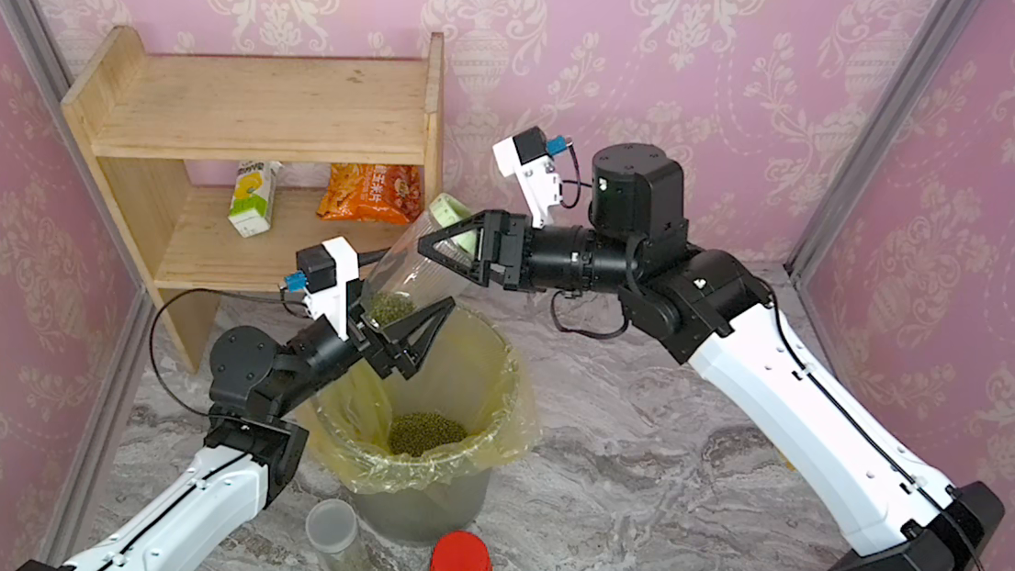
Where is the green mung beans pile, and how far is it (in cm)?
(410, 434), 97.2 cm
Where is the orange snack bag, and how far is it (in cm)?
(351, 192), 97.2 cm
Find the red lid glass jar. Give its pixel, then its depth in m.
(461, 565), 0.761 m
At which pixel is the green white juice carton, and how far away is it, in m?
(254, 183), 0.971 m
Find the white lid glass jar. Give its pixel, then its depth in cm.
(332, 525), 74.2 cm
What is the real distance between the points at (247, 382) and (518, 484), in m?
0.511
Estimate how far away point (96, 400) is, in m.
1.116
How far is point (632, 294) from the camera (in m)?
0.539
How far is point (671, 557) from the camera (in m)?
0.899
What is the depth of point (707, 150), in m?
1.072
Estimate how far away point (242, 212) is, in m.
0.945
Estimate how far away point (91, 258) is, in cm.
110.9
